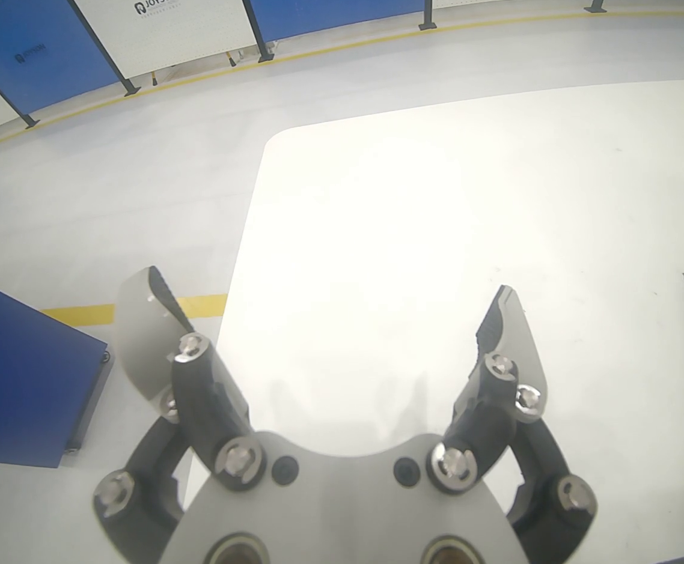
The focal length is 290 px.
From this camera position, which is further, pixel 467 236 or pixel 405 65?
pixel 405 65

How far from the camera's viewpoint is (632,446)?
0.198m

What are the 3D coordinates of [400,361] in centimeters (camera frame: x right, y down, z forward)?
(5.4, 7.4, 26.8)

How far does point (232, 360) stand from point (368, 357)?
14.1 centimetres

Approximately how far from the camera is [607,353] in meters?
0.236

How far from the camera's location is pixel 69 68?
270.9 cm

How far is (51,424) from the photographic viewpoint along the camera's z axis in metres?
0.974

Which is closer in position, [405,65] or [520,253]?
[520,253]

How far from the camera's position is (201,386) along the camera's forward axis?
74 mm

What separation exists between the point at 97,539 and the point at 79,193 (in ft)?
6.993

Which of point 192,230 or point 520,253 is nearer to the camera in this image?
point 520,253

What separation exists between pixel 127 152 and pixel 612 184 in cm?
284.5

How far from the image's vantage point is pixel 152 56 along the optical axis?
2.633 m

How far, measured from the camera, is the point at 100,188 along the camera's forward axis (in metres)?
1.932

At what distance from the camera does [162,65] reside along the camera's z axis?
8.947 ft

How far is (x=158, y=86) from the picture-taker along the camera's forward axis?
2.811 metres

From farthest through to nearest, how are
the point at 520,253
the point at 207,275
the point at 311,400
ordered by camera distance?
the point at 207,275, the point at 520,253, the point at 311,400

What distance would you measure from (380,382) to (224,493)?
8.54 inches

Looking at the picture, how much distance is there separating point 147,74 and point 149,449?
401.3cm

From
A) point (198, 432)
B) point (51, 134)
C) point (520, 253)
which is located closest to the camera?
point (198, 432)

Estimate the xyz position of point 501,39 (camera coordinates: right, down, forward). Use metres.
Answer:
(1.219, -1.855, 2.006)

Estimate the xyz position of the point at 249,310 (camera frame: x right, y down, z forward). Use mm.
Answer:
(-105, 32, 330)

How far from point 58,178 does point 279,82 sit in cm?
194.0
